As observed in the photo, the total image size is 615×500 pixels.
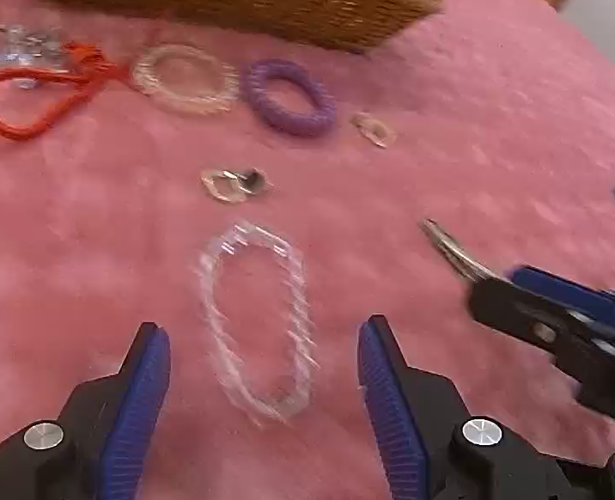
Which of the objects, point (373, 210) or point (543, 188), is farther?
point (543, 188)

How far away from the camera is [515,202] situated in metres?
0.304

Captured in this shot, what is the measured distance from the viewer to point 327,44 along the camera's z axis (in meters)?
0.328

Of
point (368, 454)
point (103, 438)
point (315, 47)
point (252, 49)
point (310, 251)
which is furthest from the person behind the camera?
point (315, 47)

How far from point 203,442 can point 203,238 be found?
7.2 centimetres

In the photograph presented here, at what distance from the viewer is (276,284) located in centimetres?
17.9

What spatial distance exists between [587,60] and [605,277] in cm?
75.9

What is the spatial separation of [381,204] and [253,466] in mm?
140

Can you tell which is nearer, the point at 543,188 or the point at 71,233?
the point at 71,233

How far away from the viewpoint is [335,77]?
30.3 cm

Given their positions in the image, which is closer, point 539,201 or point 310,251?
point 310,251

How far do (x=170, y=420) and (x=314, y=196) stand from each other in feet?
0.388

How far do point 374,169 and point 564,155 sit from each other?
24.3 cm

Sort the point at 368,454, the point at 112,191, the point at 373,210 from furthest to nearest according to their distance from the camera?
the point at 373,210
the point at 112,191
the point at 368,454

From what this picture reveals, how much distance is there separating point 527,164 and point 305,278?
23.9 cm

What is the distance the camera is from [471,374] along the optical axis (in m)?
0.193

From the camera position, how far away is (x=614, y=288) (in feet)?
0.976

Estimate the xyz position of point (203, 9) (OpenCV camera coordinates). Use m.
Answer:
(-0.057, -0.136, 0.273)

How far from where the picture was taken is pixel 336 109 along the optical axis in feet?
0.881

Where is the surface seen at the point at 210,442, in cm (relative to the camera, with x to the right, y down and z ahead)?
(-2.5, 5.1, 13.3)

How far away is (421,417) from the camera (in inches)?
3.39

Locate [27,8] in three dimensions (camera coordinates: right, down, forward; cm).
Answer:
(-14.0, -12.0, 21.9)

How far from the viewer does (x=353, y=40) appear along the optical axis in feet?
1.090
